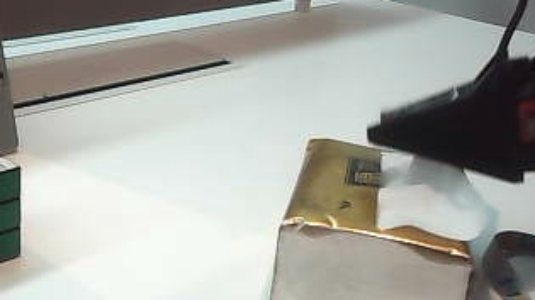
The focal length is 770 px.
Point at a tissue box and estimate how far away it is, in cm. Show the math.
Pixel: (355, 277)
Edges: (283, 222), (471, 266)
Apparent span = √((471 − 283)² + (266 − 222)²) = 193 px
Physical span ≈ 9.4 cm
Distance = focal length × physical span ÷ apparent span = 770 × 9.4 ÷ 193 = 37.5 cm
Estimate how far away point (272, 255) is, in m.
0.487
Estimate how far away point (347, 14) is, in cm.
115.6
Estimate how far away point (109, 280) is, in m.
0.445
